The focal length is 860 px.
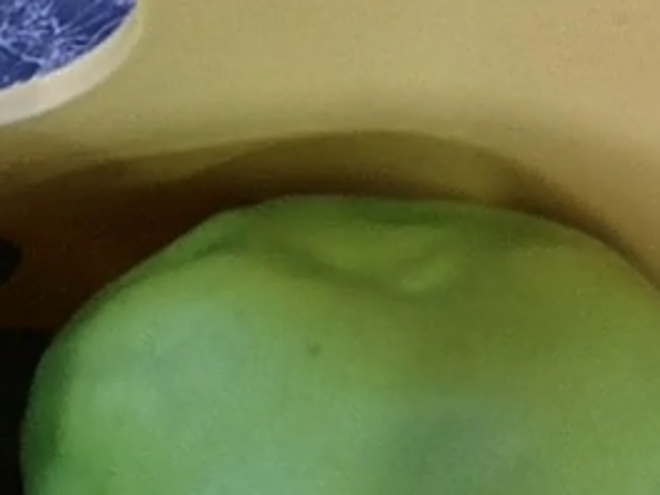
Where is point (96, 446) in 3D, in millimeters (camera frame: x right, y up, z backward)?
(-18, -15, -63)

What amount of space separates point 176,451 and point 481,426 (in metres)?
0.02

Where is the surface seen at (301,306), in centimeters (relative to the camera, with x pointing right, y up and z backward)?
(-0.2, -0.4, -6.1)

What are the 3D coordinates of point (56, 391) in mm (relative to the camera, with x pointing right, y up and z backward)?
(-22, -11, -67)

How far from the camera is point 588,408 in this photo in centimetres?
6.0

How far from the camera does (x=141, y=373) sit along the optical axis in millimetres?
62

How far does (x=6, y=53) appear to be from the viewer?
0.13 metres

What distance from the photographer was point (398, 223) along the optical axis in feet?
0.22

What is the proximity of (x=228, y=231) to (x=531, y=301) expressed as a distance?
0.082 feet

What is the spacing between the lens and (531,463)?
58 mm

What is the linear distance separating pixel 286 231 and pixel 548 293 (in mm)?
21

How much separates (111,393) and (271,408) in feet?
0.04

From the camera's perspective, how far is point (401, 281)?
0.06 m

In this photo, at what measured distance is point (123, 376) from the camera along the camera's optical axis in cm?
6.3

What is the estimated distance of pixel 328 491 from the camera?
0.06 meters

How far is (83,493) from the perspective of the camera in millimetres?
63

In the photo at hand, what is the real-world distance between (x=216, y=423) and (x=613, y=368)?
1.16 inches

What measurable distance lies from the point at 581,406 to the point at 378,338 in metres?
0.02
